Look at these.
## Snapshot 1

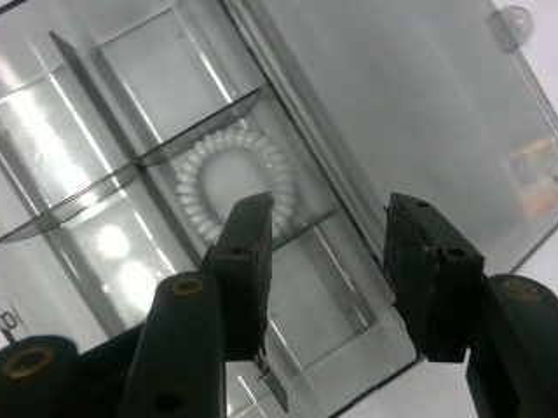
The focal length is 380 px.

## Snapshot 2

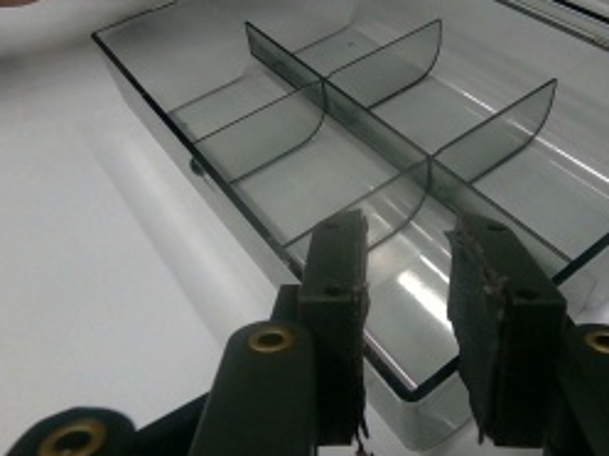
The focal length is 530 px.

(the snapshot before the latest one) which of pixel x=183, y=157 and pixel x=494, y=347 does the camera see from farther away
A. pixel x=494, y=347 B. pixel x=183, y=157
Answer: B
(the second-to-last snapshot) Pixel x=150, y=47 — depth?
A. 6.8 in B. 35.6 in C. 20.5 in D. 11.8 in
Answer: A
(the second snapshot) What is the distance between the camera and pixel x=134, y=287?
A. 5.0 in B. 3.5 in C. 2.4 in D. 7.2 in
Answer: D
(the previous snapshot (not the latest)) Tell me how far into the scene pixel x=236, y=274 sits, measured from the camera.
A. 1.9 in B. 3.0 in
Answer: B
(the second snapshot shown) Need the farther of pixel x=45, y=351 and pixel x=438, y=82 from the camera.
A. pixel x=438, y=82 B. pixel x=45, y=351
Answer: A
